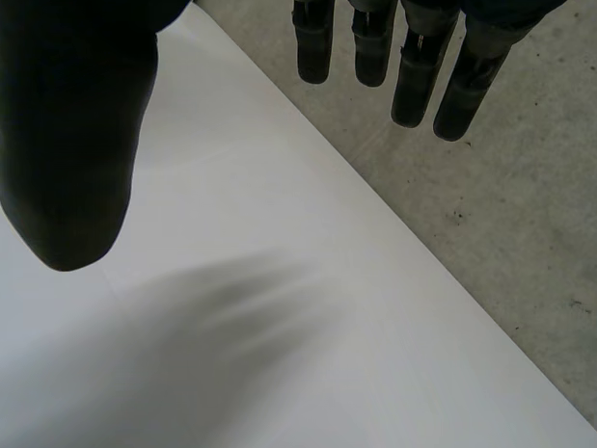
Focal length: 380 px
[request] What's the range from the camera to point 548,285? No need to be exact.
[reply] About 567 millimetres.
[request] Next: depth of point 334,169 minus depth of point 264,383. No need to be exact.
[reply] About 389 millimetres.
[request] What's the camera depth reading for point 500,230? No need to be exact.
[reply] About 596 millimetres.
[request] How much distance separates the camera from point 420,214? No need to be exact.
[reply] About 662 millimetres.
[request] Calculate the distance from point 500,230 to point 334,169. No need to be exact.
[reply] About 280 millimetres.
